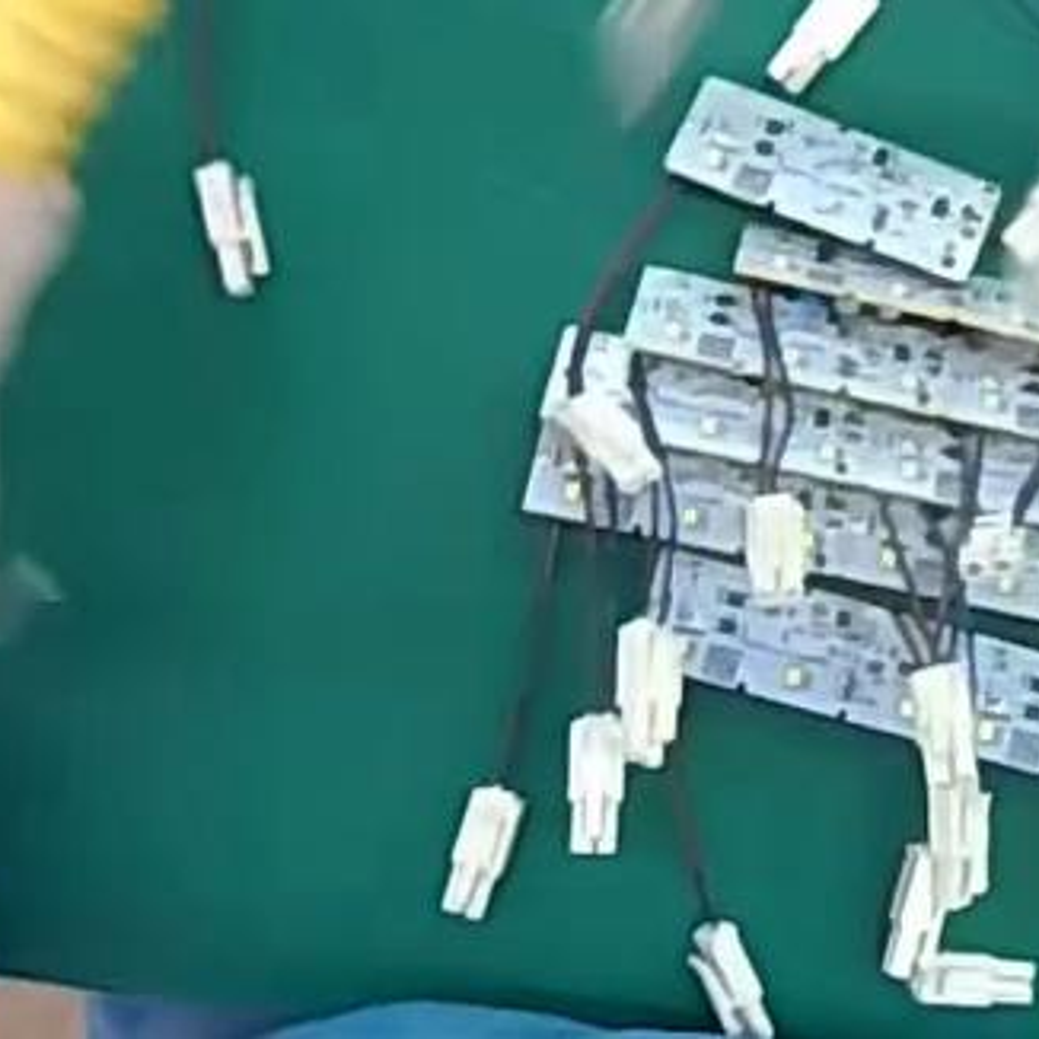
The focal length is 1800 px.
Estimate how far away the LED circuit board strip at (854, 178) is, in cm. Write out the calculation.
Edge pixels: (681, 120), (987, 239)
Real size ≈ 6.6 cm
Apparent size = √((987 − 681)² + (239 − 120)²) = 328 px
Depth = focal length × real size / apparent size = 1800 × 6.6 / 328 = 36.2 cm
